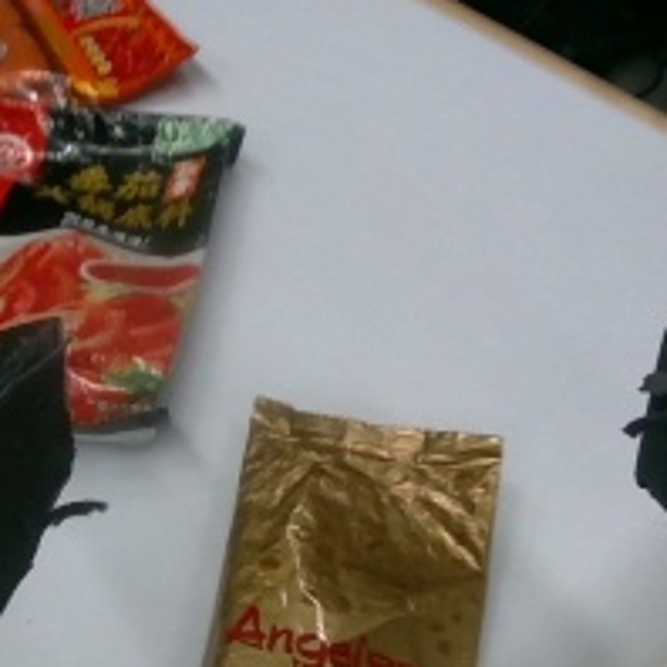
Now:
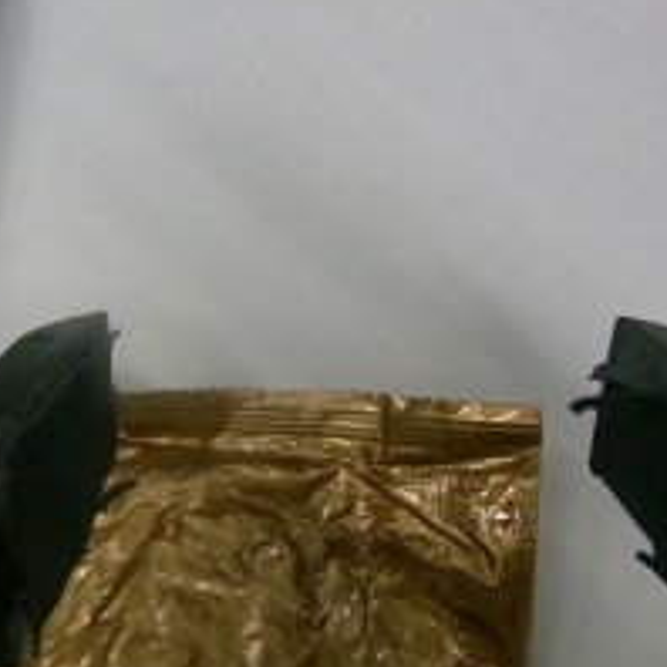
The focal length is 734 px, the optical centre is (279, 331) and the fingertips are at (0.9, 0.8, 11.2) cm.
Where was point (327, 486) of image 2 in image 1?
[394, 469]
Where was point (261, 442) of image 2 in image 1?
[361, 447]
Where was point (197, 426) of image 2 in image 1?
[332, 435]
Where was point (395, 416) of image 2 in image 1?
[430, 439]
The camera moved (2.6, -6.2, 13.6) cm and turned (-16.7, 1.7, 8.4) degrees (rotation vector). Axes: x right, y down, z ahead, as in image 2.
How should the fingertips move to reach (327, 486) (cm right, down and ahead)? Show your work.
Same point in image 1: (394, 469)
Lens distortion: small
Corrected for the turn = (394, 469) rotated by (16.7, -1.7, -8.4) degrees = (374, 237)
Shift in y = 237 - 486 = -249 px
Pixels from centre = 237 - 331 = -94 px
Depth = (focal length · move down - pixels from centre · move ahead) / shift = (734 · (-6.2) - (-94) · 13.6) / (-249) = (-4550.8 - (-1278.4)) / (-249) = -3272.4 / (-249) = 13.1 cm
Right of the camera = (x - centre x) · depth / focal length = (327 - 279) · 13.1 / 734 = 0.9 cm
Down from the camera = (y - centre y) · depth / focal length = (486 - 331) · 13.1 / 734 = 2.8 cm
From the fingertips = (right, down, depth) - fingertips = (0.9, 2.8, 13.1) - (0.9, 0.8, 11.2) = (0.0, 2.0, 1.9) cm
Would the fingertips close on that exact spot? no
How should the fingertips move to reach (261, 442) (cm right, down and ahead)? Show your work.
Same point in image 1: (361, 447)
Lens distortion: small
Corrected for the turn = (361, 447) rotated by (16.7, -1.7, -8.4) degrees = (339, 221)
Shift in y = 221 - 442 = -221 px
Pixels from centre = 221 - 331 = -110 px
Depth = (focal length · move down - pixels from centre · move ahead) / shift = (734 · (-6.2) - (-110) · 13.6) / (-221) = (-4550.8 - (-1496)) / (-221) = -3054.8 / (-221) = 13.8 cm
Right of the camera = (x - centre x) · depth / focal length = (261 - 279) · 13.8 / 734 = -0.3 cm
Down from the camera = (y - centre y) · depth / focal length = (442 - 331) · 13.8 / 734 = 2.1 cm
From the fingertips = (right, down, depth) - fingertips = (-0.3, 2.1, 13.8) - (0.9, 0.8, 11.2) = (-1.2, 1.3, 2.6) cm
Would the fingertips close on that exact spot? no
